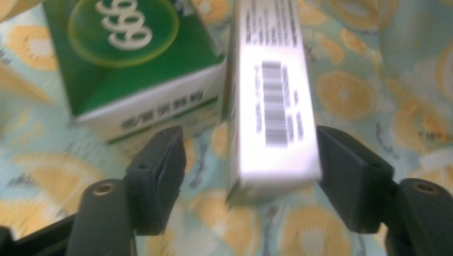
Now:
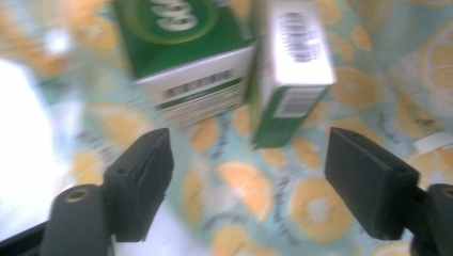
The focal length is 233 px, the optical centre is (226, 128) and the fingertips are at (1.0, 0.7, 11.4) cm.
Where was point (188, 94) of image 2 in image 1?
[150, 122]
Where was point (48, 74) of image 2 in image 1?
out of view
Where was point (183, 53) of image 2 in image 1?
[138, 78]
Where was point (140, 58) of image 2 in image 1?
[81, 86]
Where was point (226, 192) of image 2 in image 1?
[207, 231]
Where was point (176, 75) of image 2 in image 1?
[133, 104]
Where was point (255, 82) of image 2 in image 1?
[231, 98]
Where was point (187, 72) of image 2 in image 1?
[146, 99]
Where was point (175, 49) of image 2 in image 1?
[128, 73]
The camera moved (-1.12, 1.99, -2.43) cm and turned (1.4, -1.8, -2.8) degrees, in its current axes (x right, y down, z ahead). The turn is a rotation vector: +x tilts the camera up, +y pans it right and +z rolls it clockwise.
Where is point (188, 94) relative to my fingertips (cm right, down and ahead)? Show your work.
Match in image 1: (150, 122)
Lens distortion: small
Without the rotation = (150, 122) rotated by (-1.4, 1.8, 2.8) degrees = (158, 124)
Shift in x = 158 - 188 = -30 px
Pixels from centre = 158 - 226 = -68 px
Depth = (focal length * move right - pixels from centre * move ahead) / shift = (233 * (-1.12) - (-68) * (-2.43)) / (-30) = (-260.96 - 165.24) / (-30) = -426.2 / (-30) = 14.2 cm
Right of the camera = (x - centre x) * depth / focal length = (188 - 226) * 14.2 / 233 = -2.3 cm
Down from the camera = (y - centre y) * depth / focal length = (94 - 128) * 14.2 / 233 = -2.1 cm
From the fingertips = (right, down, depth) - fingertips = (-2.3, -2.1, 14.2) - (1.0, 0.7, 11.4) = (-3.3, -2.8, 2.8) cm
Would the fingertips close on that exact spot? no
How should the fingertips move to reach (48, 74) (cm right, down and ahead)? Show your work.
Match in image 1: out of view, so can't triangulate
Estimated depth: about 20.4 cm
Right of the camera: about -15.8 cm
Down from the camera: about -4.8 cm
From the fingertips = (right, down, depth) - fingertips = (-15.8, -4.8, 20.4) - (1.0, 0.7, 11.4) = (-16.8, -5.5, 9.0) cm
Would the fingertips close on that exact spot? no
